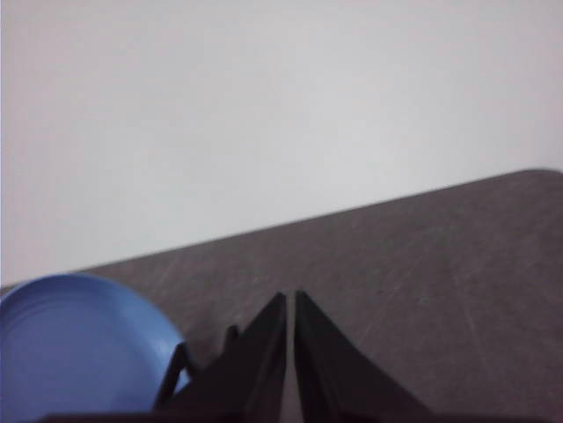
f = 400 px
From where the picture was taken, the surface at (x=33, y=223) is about 0.77 meters away.
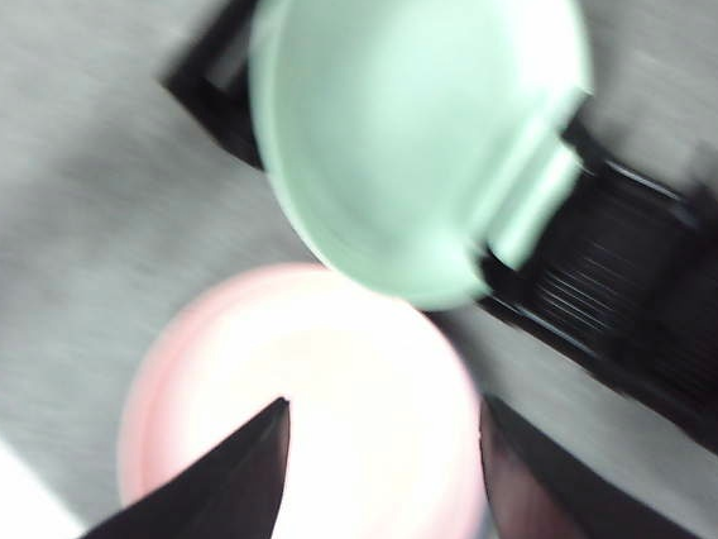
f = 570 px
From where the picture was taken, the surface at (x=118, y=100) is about 0.47 meters away.
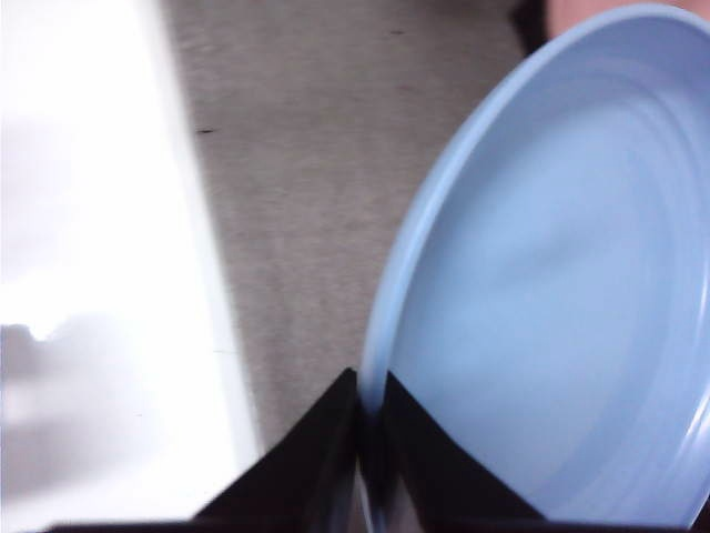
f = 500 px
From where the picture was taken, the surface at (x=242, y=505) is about 0.07 meters away.
